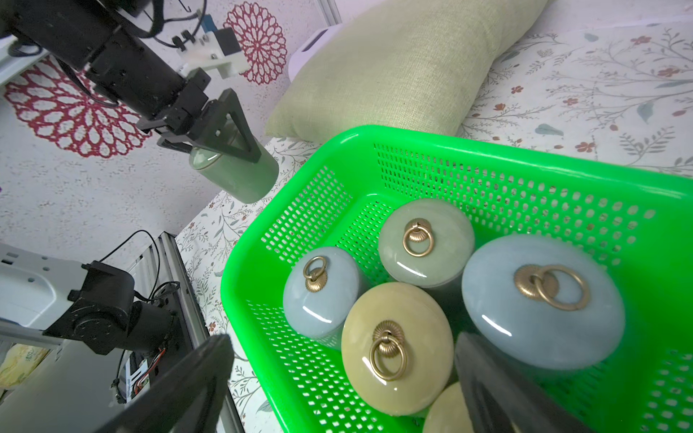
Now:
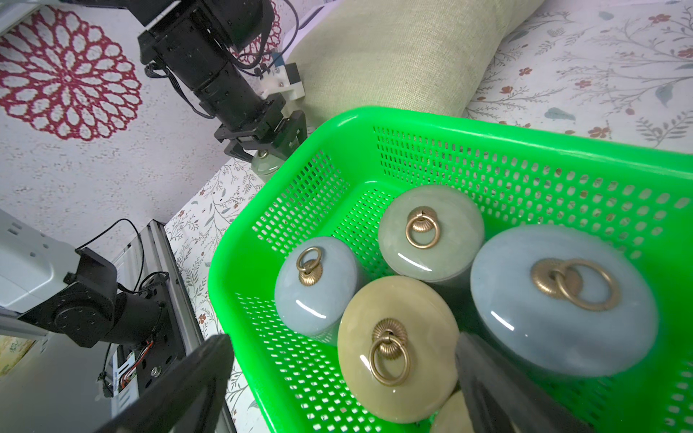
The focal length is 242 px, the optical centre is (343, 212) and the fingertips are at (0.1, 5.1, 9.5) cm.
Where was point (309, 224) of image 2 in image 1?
[314, 235]
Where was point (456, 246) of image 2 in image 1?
[449, 254]
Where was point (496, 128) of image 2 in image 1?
[486, 146]
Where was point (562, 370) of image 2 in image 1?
[545, 365]
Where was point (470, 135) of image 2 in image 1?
[462, 153]
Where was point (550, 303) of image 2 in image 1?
[530, 304]
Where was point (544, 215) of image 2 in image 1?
[532, 225]
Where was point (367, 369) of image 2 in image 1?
[368, 368]
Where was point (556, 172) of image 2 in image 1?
[540, 186]
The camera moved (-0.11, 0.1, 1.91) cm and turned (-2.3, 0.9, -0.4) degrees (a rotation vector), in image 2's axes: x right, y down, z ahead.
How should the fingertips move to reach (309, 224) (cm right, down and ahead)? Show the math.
Same point in image 1: (314, 235)
Lens distortion: small
Without the rotation = (314, 235) rotated by (2.3, -0.9, 0.4) degrees = (310, 225)
Parallax in x = 310 − 309 = 1 px, too small to triangulate
Depth by eye ≈ 33.4 cm
Right of the camera ≈ -4.8 cm
Down from the camera ≈ 1.5 cm
Offset = (right, down, depth) − fingertips = (-4.8, 1.5, 33.4) − (0.1, 5.1, 9.5) = (-4.9, -3.6, 23.9) cm
Would the fingertips close on that exact spot? no
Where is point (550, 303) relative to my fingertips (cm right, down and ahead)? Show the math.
Same point in image 1: (530, 304)
Lens distortion: small
Without the rotation = (530, 304) rotated by (2.3, -0.9, 0.4) degrees = (521, 293)
Parallax in x = 521 − 550 = -29 px
Pixels from centre = 521 − 343 = 178 px
Depth = (focal length × move right − pixels from centre × move ahead) ÷ parallax = (242 × (-0.11) − 178 × 1.91) ÷ (-29) = (-26.62 − 339.98) ÷ (-29) = -366.6 ÷ (-29) = 12.6 cm
Right of the camera ≈ 10.8 cm
Down from the camera ≈ 4.5 cm
Offset = (right, down, depth) − fingertips = (10.8, 4.5, 12.6) − (0.1, 5.1, 9.5) = (10.7, -0.6, 3.1) cm
Would the fingertips close on that exact spot? no
